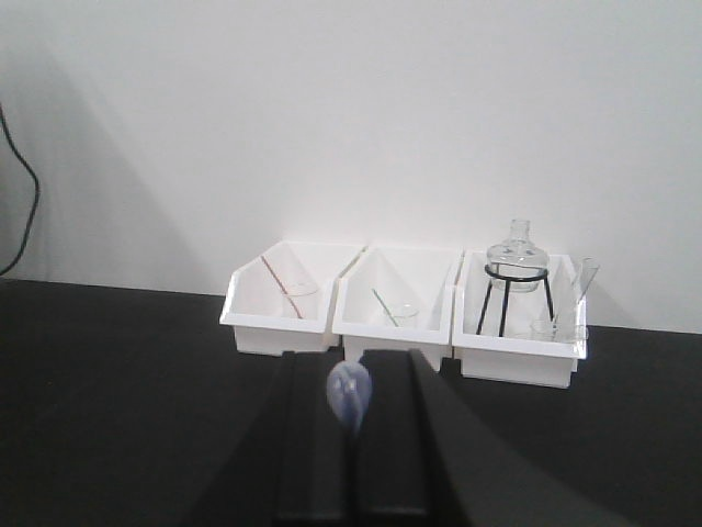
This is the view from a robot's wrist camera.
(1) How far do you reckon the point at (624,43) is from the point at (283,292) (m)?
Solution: 0.578 meters
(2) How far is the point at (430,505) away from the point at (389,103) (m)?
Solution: 0.790 meters
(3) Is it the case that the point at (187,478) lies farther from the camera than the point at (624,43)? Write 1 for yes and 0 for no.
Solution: 0
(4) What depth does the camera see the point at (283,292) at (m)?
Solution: 0.792 meters
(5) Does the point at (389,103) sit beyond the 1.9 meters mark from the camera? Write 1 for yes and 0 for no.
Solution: 0
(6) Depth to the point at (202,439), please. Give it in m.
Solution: 0.560 meters
